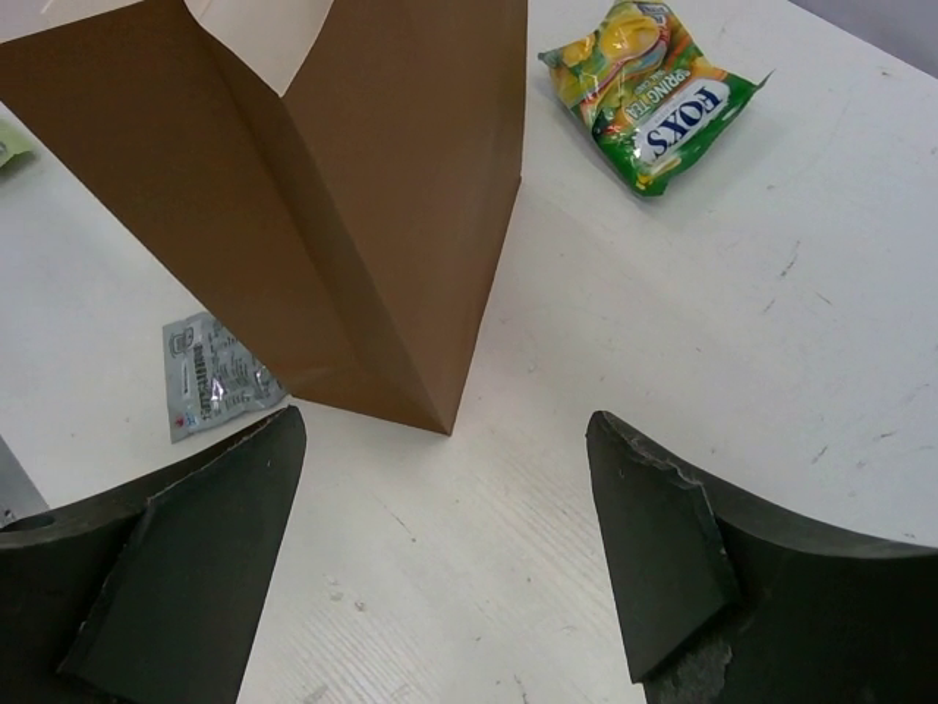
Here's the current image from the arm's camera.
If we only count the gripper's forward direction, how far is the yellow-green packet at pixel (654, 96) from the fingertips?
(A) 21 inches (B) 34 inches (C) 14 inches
C
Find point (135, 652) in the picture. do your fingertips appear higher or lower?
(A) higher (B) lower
A
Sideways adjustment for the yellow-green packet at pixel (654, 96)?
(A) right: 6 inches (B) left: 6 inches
A
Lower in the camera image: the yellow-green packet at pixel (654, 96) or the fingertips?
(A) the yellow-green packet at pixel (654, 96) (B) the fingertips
B
